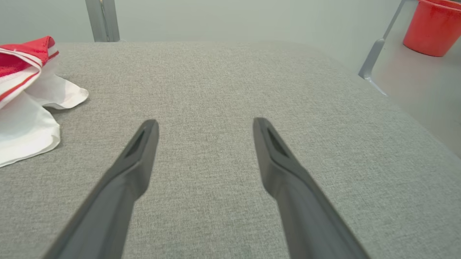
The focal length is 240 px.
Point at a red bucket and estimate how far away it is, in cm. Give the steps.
Pixel: (439, 25)
Opposite edges: (432, 56), (451, 1)
Apparent span = √((451 − 432)² + (56 − 1)²) = 58 px
Real span ≈ 33.6 cm
Depth = focal length × real span / apparent span = 240 × 33.6 / 58 = 139.0 cm
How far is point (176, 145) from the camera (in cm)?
22.1
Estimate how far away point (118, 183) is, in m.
0.07
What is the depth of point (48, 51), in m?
0.24
